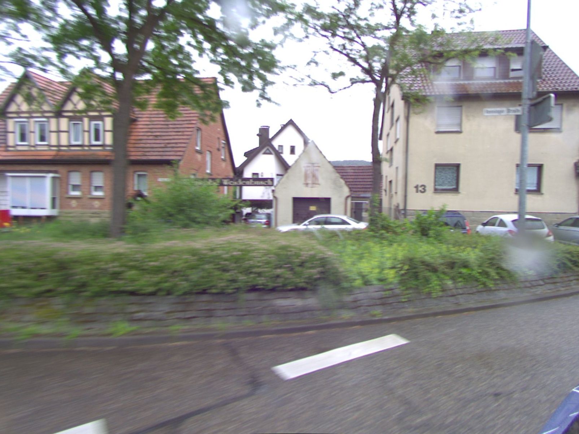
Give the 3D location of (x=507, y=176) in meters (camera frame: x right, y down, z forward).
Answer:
(10.51, -1.87, 17.10)

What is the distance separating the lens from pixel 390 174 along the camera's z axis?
23.5 metres

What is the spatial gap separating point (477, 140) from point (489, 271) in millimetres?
13623

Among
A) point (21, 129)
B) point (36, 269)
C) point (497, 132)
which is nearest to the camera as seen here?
point (36, 269)

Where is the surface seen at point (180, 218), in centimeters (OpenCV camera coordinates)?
(-295, 4, 984)

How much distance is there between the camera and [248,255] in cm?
450

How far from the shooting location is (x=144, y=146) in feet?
67.1

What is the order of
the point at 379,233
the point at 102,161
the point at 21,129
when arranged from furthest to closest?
the point at 21,129, the point at 102,161, the point at 379,233

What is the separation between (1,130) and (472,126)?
27.8 m

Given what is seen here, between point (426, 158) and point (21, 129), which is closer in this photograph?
point (426, 158)

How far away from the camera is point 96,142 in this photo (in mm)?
20879

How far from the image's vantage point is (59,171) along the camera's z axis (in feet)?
69.2

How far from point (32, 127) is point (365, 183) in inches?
914

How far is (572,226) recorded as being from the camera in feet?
46.8

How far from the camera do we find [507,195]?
1715 cm

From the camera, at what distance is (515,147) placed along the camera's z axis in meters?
17.0

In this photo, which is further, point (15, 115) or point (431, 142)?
point (15, 115)

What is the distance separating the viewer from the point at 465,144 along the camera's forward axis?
1738 cm

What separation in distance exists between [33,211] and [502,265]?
23391 millimetres

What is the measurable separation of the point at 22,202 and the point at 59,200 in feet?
6.14

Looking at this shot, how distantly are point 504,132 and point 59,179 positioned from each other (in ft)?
79.1

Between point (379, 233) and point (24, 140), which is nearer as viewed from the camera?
point (379, 233)

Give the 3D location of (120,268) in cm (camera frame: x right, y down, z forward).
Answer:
(-196, 58, 422)
